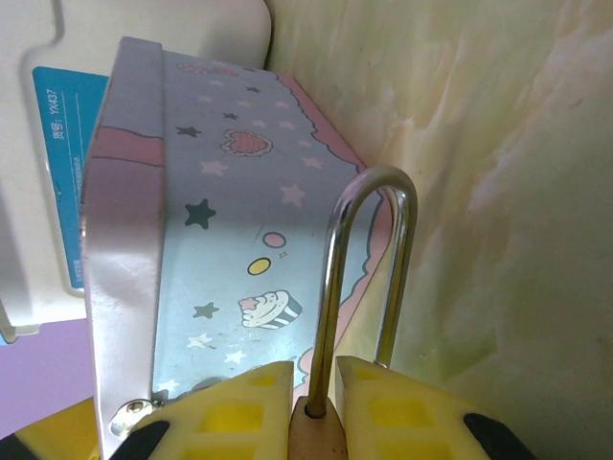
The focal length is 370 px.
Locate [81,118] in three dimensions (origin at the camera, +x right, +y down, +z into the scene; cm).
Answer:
(-12.7, -6.3, 20.6)

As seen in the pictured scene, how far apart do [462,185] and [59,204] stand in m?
0.252

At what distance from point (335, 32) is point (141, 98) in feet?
0.247

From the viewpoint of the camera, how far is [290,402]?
7.6cm

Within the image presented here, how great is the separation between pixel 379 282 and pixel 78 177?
0.698 feet

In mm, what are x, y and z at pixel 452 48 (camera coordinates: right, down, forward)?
(32, -41, 83)

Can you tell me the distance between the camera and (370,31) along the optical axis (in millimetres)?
115

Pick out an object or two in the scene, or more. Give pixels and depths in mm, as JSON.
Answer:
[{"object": "shackle", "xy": [326, 287], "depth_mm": 71}, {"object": "padlock", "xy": [311, 437], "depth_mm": 72}, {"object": "pastel tin", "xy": [230, 241], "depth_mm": 84}]

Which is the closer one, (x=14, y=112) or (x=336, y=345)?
(x=336, y=345)

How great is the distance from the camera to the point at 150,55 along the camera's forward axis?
0.459ft

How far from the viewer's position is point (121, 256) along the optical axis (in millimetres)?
77

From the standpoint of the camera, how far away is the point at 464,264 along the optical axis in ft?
0.257

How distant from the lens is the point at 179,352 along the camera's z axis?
0.344 ft

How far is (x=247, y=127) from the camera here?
0.113 metres

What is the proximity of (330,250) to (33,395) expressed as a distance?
0.820 metres

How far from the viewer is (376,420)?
67mm

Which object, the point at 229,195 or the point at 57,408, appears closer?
the point at 229,195

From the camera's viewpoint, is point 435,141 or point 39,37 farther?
point 39,37
